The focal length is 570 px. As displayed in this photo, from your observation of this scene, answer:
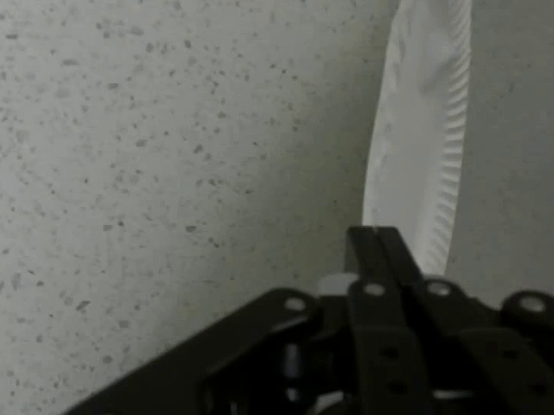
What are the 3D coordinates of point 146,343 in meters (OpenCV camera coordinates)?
(-0.062, 0.064, 0.266)

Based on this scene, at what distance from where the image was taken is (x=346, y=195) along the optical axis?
0.32 metres

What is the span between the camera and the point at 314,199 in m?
0.30

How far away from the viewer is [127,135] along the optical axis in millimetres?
223

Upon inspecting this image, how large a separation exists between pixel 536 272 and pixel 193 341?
0.47 meters

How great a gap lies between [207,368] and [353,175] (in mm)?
227

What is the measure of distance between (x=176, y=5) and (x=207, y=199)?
0.282 ft

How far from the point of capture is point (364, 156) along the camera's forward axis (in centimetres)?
31.3

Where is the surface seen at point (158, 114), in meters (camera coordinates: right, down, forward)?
(-0.048, -0.038, 0.229)

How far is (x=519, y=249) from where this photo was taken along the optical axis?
467 mm

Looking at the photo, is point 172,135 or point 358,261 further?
point 172,135

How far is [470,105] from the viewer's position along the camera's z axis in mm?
356

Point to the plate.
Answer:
(419,122)

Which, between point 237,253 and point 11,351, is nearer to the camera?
point 11,351

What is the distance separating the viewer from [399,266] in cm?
14.1

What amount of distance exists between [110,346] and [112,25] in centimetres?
13.9

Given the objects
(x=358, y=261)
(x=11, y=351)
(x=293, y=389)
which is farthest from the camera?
(x=11, y=351)

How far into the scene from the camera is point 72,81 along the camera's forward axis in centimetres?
20.3
